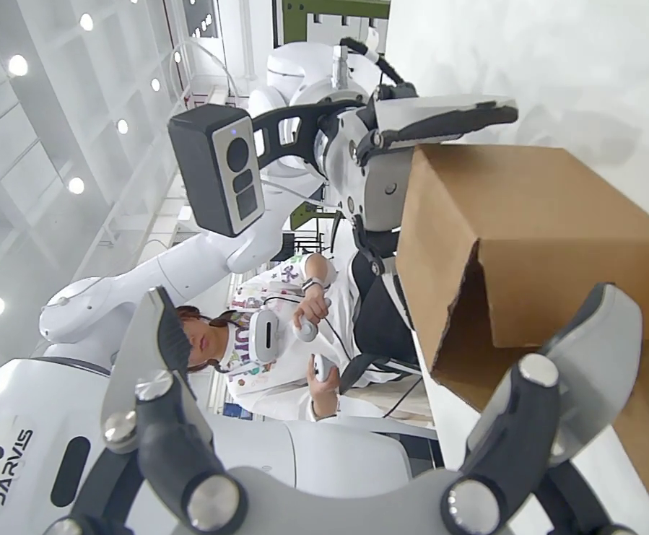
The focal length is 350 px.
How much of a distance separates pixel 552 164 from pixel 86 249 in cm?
605.8

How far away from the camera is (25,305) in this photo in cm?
435.1

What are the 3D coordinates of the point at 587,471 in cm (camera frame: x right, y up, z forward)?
(13.2, -10.3, 15.3)

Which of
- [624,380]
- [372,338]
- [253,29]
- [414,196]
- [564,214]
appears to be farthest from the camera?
[253,29]

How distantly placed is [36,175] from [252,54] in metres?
4.020

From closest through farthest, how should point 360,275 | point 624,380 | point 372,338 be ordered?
point 624,380 < point 372,338 < point 360,275

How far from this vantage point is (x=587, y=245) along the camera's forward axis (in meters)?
0.106

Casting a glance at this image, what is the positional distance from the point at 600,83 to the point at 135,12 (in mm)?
7545

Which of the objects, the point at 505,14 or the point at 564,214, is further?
the point at 505,14

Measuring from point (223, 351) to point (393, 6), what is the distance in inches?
37.33

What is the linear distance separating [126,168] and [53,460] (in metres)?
6.478

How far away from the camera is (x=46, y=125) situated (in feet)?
15.165

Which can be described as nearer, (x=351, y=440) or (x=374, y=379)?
(x=351, y=440)

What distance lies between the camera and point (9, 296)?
4.189 meters

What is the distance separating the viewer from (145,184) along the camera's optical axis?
242.87 inches

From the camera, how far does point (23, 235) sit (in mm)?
4384

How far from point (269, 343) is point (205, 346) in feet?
0.612

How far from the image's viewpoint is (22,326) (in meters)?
4.289

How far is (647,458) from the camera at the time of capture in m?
0.116

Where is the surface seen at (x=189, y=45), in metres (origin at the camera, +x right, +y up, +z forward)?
(-2.568, 4.205, 6.518)

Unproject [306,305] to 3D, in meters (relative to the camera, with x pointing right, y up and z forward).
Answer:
(-0.053, -0.104, 0.976)

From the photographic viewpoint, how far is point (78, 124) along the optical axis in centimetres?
489.6

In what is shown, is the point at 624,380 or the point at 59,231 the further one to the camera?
the point at 59,231
